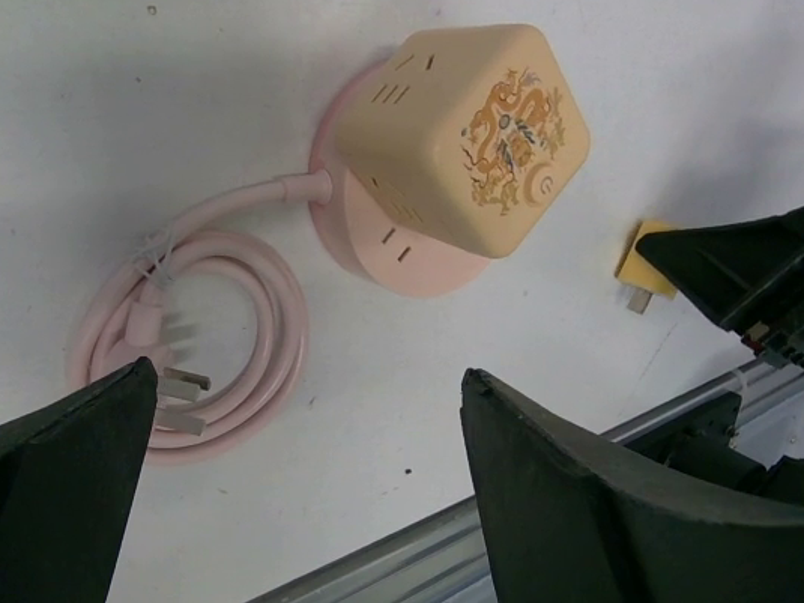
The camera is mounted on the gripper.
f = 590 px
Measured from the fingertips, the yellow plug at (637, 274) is 31.5 centimetres away.
